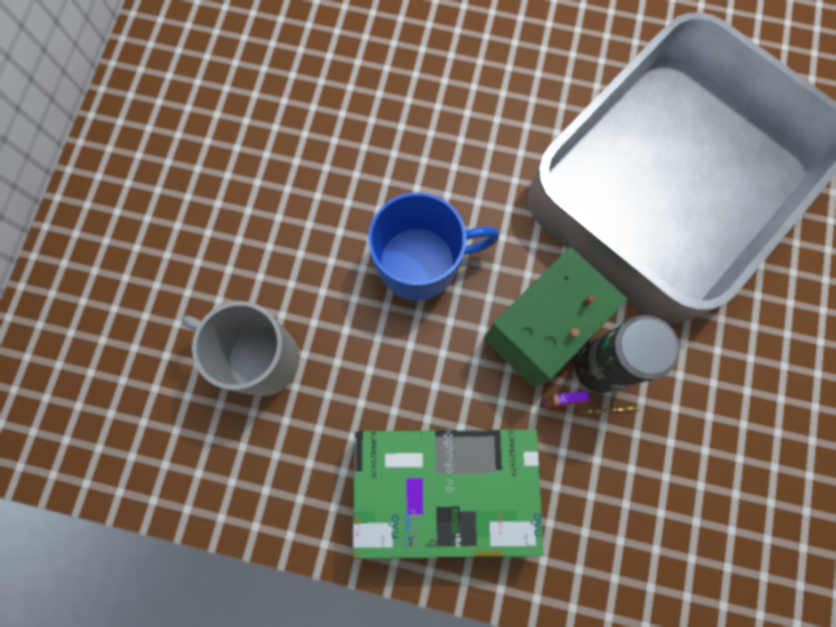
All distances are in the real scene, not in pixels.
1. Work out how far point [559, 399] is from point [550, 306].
9 centimeters
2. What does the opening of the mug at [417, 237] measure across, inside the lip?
9 centimeters
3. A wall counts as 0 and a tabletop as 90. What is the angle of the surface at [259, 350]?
90 degrees
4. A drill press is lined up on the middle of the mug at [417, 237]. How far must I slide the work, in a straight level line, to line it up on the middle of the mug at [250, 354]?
19 centimeters
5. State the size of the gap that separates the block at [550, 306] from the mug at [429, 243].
6 centimeters
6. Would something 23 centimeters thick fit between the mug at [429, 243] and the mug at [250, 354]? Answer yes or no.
no
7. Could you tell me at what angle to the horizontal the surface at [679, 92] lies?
0 degrees
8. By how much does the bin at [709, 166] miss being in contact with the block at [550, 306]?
3 centimeters
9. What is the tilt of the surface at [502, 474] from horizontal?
0 degrees
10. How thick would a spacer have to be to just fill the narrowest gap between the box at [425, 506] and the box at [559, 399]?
3 centimeters
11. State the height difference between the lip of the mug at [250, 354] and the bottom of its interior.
9 centimeters
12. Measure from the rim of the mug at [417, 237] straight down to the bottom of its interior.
8 centimeters
